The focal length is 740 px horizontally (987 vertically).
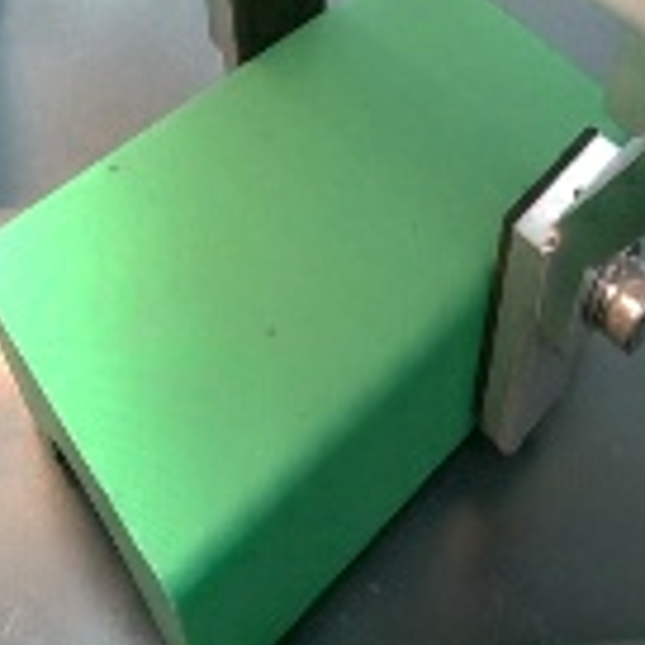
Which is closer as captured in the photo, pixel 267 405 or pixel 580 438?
pixel 267 405

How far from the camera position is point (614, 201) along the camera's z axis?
0.353 feet

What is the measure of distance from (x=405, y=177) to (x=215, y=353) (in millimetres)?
42

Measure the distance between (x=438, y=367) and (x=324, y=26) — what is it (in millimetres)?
61

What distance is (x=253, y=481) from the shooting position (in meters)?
0.102

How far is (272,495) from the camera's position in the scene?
0.102 m

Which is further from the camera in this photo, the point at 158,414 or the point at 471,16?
the point at 471,16

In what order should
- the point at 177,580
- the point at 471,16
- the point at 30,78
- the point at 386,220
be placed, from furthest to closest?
1. the point at 30,78
2. the point at 471,16
3. the point at 386,220
4. the point at 177,580

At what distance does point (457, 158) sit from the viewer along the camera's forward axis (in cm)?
13.2

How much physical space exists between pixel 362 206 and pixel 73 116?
0.092 meters

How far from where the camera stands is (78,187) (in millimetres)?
131

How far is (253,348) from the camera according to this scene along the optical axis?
0.113m

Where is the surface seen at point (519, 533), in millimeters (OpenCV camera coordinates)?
(36, 29, 133)

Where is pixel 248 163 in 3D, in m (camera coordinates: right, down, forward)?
(-0.013, -0.021, 0.132)

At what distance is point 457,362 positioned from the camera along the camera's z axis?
4.92 inches

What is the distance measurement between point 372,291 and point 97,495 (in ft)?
0.159

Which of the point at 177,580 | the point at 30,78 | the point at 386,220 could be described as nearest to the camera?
the point at 177,580

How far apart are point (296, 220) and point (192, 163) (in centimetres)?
2.2

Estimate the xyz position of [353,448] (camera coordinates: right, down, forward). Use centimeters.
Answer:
(0.5, 1.4, 11.1)

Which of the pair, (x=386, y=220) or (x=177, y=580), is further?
(x=386, y=220)

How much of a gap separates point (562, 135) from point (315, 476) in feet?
0.221

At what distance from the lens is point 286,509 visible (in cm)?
10.5

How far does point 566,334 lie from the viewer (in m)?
0.122
